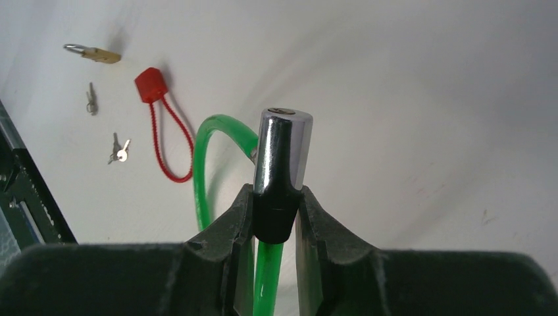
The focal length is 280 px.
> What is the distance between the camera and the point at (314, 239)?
8.1 centimetres.
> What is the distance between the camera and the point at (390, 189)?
23.8 centimetres.
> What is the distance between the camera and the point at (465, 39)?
21.1 centimetres.
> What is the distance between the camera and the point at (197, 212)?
32.4 centimetres.
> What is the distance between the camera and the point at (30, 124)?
50.1 centimetres.
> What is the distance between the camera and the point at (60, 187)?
46.5 centimetres.
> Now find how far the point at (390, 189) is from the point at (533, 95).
11.7 centimetres.
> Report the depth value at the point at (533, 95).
19.5 centimetres.
